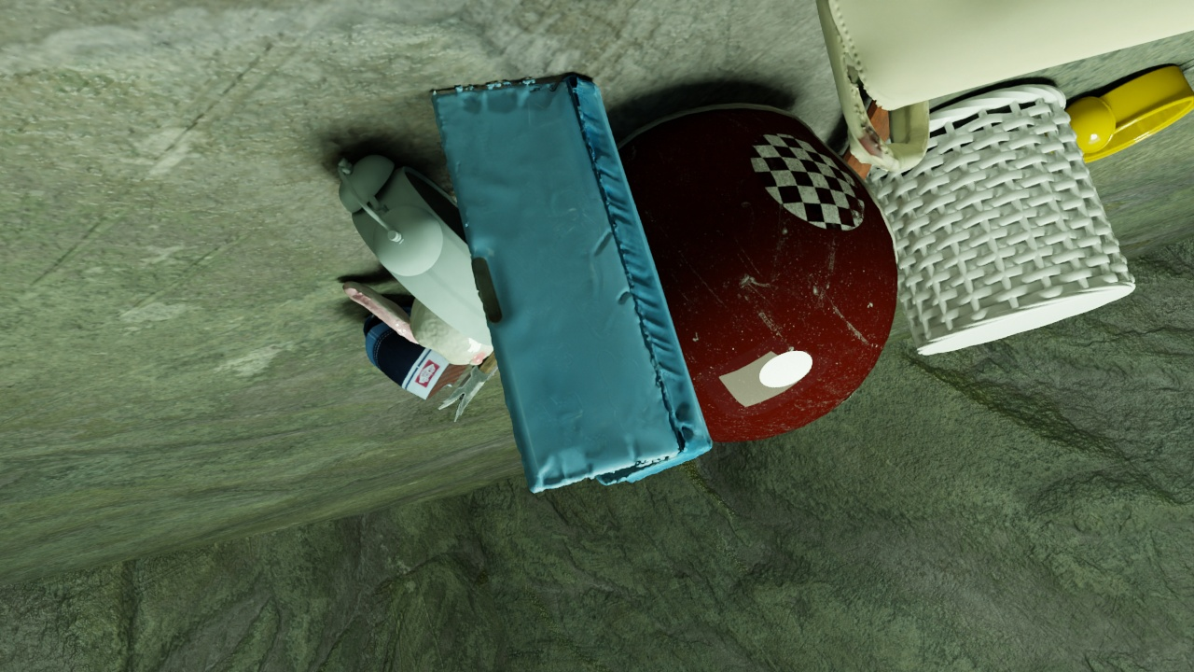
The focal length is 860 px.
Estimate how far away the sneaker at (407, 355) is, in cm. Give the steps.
Opposite edges: (362, 329), (457, 380)
Actual size parallel to the image plane ~ 10.8 cm
Apparent size = sqrt((457 - 362)**2 + (380 - 329)**2) = 108 px
Distance = focal length * actual size / apparent size = 860 * 10.8 / 108 = 86.0 cm
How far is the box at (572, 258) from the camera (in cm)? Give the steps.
Opposite edges: (517, 79), (630, 481)
Actual size parallel to the image plane ~ 23.9 cm
Apparent size = sqrt((630 - 517)**2 + (481 - 79)**2) = 418 px
Distance = focal length * actual size / apparent size = 860 * 23.9 / 418 = 49.2 cm
